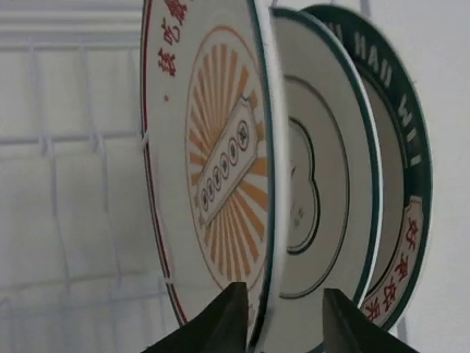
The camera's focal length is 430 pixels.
So if I just push forward from here, do I pass within 4.1 cm of the round green-rimmed white plate at [336, 155]? True or false?
True

